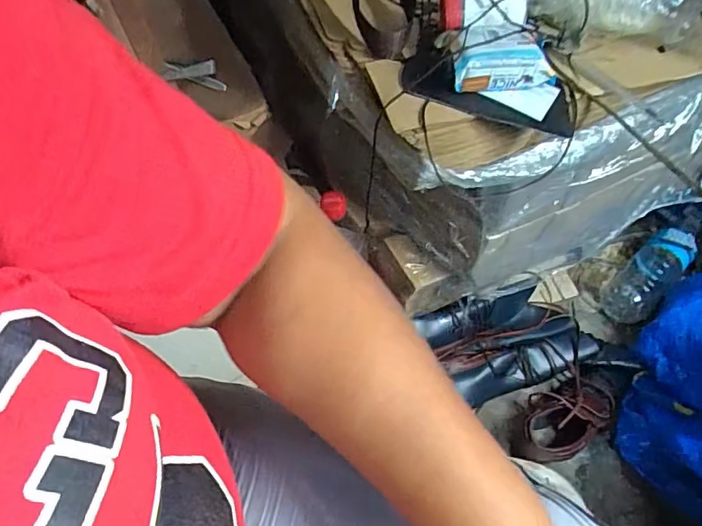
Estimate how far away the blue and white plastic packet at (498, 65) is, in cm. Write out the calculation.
Opposite edges: (454, 87), (554, 72)
Real span ≈ 8.5 cm
Span in pixels = √((554 − 454)² + (87 − 72)²) = 101 px
Focal length ≈ 510 px
Depth = focal length × real span ÷ span in pixels = 510 × 8.5 ÷ 101 = 42.9 cm
